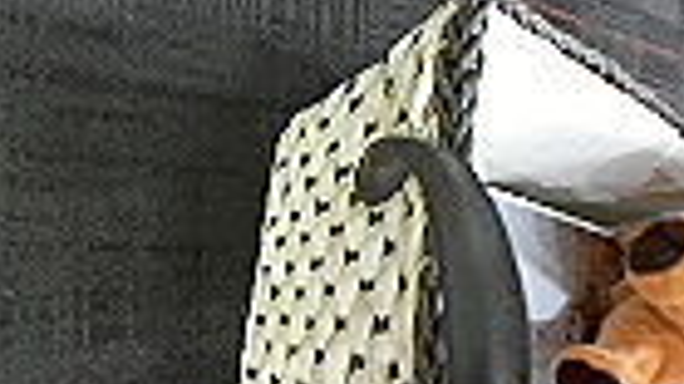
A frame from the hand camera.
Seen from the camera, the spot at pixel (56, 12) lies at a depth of 13 inches.
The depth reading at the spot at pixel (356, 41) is 18 inches.
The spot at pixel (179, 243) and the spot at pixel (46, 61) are 6 inches apart.
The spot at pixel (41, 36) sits 12 inches from the camera.
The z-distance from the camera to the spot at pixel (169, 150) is 14 inches.
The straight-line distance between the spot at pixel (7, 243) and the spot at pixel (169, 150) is 5 inches.
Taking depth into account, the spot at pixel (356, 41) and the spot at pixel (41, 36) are 11 inches apart.
